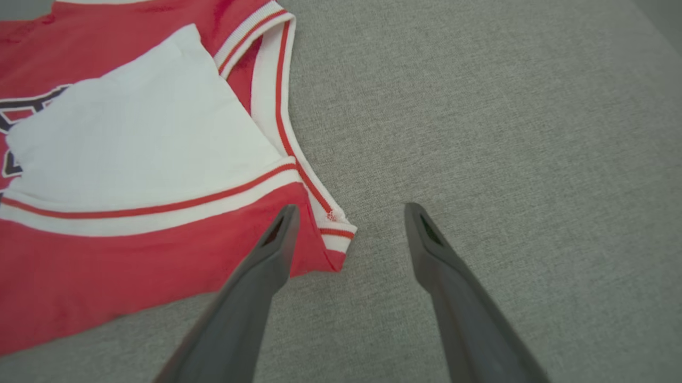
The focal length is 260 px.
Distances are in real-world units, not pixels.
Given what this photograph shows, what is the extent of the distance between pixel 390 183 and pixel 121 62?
0.614 ft

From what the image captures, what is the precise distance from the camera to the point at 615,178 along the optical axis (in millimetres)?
146

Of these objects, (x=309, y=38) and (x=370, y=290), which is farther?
(x=309, y=38)

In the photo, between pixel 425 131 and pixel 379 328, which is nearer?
pixel 379 328

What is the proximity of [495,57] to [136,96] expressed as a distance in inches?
8.83

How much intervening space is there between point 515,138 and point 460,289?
122 millimetres

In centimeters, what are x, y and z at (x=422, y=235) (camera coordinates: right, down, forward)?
(2.7, 1.5, 8.7)

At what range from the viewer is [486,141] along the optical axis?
15.0 centimetres

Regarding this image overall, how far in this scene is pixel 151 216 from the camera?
135 mm

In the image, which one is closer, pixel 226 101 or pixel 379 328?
pixel 379 328

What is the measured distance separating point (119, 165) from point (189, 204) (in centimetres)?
5.0

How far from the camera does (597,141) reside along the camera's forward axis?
0.498ft

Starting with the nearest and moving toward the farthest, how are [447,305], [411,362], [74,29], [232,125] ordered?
[447,305] → [411,362] → [232,125] → [74,29]

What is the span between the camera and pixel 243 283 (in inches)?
2.75

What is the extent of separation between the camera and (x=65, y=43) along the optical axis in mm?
169

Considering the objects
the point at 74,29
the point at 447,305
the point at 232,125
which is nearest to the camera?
the point at 447,305

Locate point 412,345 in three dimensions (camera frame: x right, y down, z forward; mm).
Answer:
(35, 75, 126)

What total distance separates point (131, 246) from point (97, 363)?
0.06 m

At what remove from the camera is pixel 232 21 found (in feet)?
0.54

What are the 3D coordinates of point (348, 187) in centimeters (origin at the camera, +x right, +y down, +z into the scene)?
(0.4, -0.1, 14.3)

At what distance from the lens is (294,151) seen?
0.14 metres

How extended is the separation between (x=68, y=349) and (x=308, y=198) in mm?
144

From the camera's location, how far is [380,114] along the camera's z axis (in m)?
0.15
